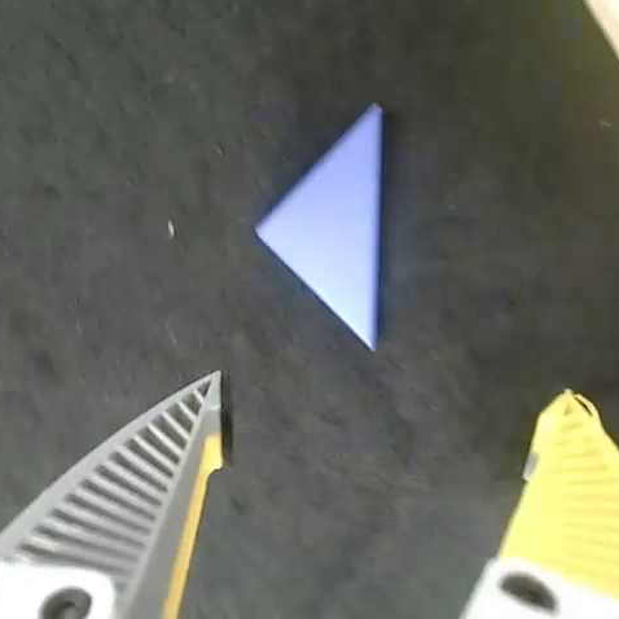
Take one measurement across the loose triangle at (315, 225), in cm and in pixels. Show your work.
Physical span ≈ 3.4 cm
Edge pixels: (258, 224), (380, 227)
Span in the image = √((380 - 258)² + (227 - 224)²) = 122 px
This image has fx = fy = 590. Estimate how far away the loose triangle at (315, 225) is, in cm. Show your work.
Distance from the camera = focal length · physical span / span in the image = 590 · 3.4 / 122 = 16.4 cm
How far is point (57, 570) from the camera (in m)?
0.076
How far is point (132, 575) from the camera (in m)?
0.078
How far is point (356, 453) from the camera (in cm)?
18.6
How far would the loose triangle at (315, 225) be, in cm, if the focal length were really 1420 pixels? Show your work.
Distance from the camera = focal length · physical span / span in the image = 1420 · 3.4 / 122 = 39.6 cm
